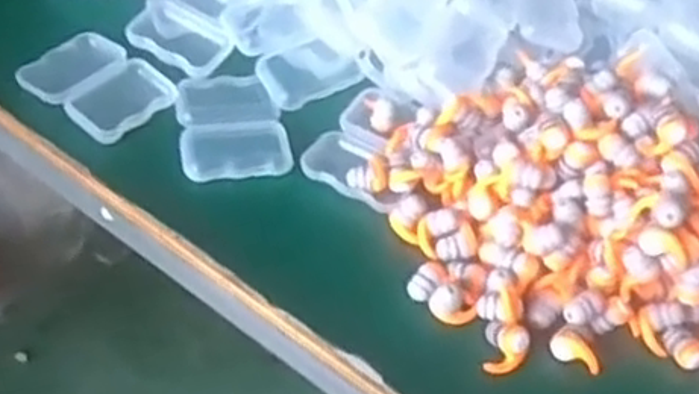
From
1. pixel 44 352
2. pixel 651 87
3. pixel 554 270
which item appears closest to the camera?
pixel 554 270

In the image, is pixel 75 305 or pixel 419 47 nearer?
pixel 419 47

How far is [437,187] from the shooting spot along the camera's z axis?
0.480m

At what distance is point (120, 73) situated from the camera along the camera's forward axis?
516 mm

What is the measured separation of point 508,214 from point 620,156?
6.0 cm

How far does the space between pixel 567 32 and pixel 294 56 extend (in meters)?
0.151

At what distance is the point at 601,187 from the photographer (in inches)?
17.41

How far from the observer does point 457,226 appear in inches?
18.00

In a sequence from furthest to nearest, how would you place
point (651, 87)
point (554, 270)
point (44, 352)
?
point (44, 352) → point (651, 87) → point (554, 270)

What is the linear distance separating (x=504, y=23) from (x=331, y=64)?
97 mm

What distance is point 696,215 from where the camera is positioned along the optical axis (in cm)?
44.2

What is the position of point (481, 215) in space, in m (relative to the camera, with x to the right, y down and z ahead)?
(0.063, 0.009, 0.458)

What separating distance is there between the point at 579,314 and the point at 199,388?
894 mm

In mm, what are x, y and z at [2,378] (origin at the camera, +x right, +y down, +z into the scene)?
(-439, 229, 1171)

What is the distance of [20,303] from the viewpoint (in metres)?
1.233

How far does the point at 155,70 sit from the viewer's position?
20.49 inches

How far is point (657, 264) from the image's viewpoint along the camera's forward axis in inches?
16.81

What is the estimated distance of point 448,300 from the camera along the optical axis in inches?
16.87

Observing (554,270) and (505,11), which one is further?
(505,11)

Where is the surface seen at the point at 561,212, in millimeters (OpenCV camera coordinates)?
(97, 7, 441)

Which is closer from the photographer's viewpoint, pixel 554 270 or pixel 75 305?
pixel 554 270

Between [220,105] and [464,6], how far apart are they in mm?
141

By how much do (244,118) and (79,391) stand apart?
0.805m
